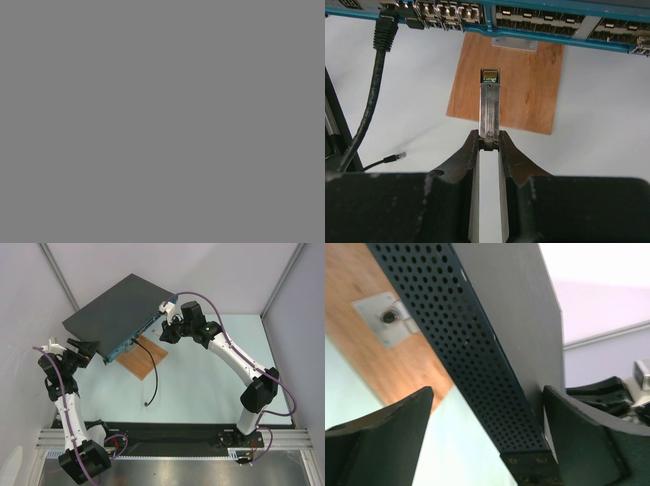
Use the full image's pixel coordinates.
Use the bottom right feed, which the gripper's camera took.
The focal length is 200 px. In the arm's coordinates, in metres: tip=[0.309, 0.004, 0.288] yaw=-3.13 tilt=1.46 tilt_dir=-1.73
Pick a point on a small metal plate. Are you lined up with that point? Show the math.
Small metal plate: at (386, 319)
Where the gripper would land if lowered straight down: (486, 389)
Error right in the image ≈ 0.010 m, ignoring height (the point only appears left of the landing spot because of the viewpoint)
Error up in the image ≈ 0.184 m
Image right, in the arm's axes = (cos(yaw), sin(yaw)) = (cos(-3.13), sin(-3.13)) = (-1.000, -0.012)
Image up, in the arm's axes = (-sin(yaw), cos(yaw)) = (0.012, -1.000)
Move = error right × image right + error up × image up = 0.010 × (-1.000, -0.012) + 0.184 × (0.012, -1.000) = (-0.008, -0.184) m
Goal = tip + move = (0.309, 0.004) + (-0.008, -0.184) = (0.301, -0.180) m
Length of the move = √((-0.008)² + (-0.184)²) = 0.184 m
Lined up (within 0.02 m)? 0.184 ≥ 0.02, so no
